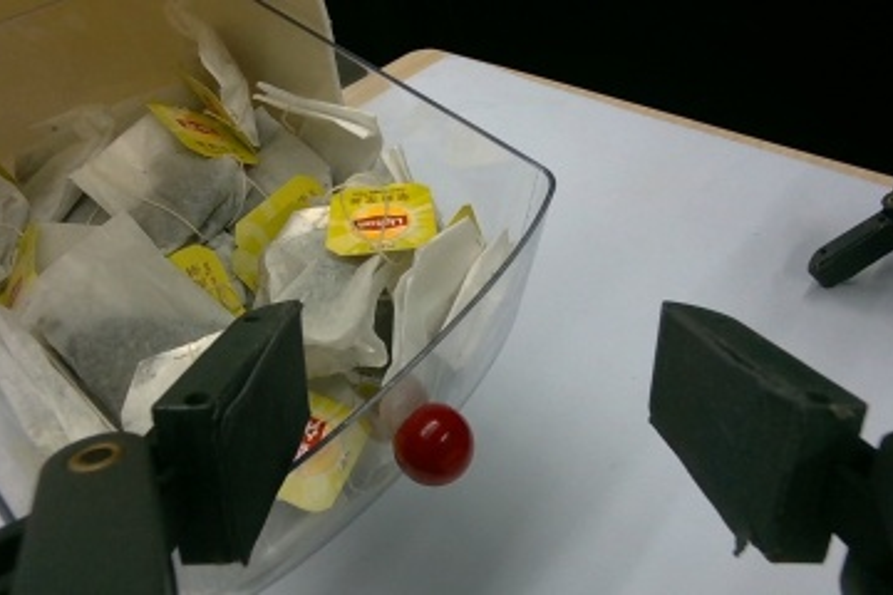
- What's the red knob's width?
- 1.7cm
- Find the distance between the red knob and the camera.
A: 36.7cm
B: 11.1cm
C: 24.7cm
D: 16.6cm
- B
